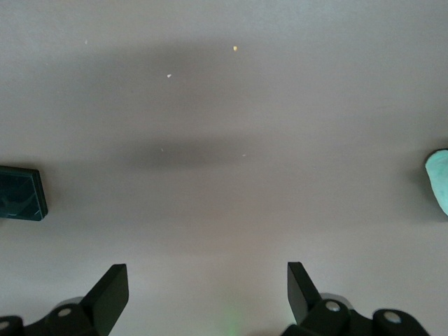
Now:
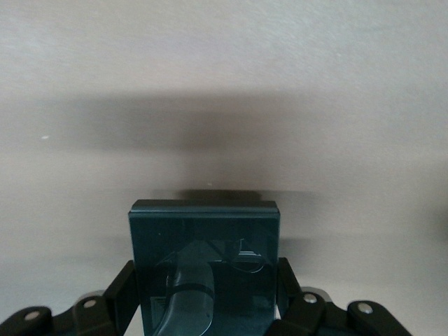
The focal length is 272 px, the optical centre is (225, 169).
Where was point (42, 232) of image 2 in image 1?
[238, 195]
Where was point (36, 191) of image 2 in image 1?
[239, 178]
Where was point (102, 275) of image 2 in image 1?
[263, 211]
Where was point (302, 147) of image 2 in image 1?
[356, 151]
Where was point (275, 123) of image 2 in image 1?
[346, 143]
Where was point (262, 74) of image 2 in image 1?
[342, 126]
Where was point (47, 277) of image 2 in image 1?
[237, 214]
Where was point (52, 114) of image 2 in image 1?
[252, 146]
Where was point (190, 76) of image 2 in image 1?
[313, 129]
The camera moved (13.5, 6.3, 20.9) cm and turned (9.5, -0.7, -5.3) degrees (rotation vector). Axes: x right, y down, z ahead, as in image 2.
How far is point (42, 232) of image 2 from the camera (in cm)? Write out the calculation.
Match in image 1: (238, 195)
Lens distortion: small
Without the rotation = (238, 195) rotated by (-9.5, 0.7, 5.3) degrees = (237, 243)
Disparity in x = 237 - 42 = 195 px
Pixels from centre = 237 - 225 = 12 px
Depth = (focal length * move right - pixels from centre * move ahead) / disparity = (272 * 13.5 - 12 * 20.9) / 195 = (3672 - 250.8) / 195 = 3421.2 / 195 = 17.5 cm
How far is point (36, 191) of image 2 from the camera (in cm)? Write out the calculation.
Match in image 1: (239, 178)
Lens distortion: small
Without the rotation = (239, 178) rotated by (-9.5, 0.7, 5.3) degrees = (240, 225)
Disparity in x = 240 - 36 = 204 px
Pixels from centre = 240 - 225 = 15 px
Depth = (focal length * move right - pixels from centre * move ahead) / disparity = (272 * 13.5 - 15 * 20.9) / 204 = (3672 - 313.5) / 204 = 3358.5 / 204 = 16.5 cm
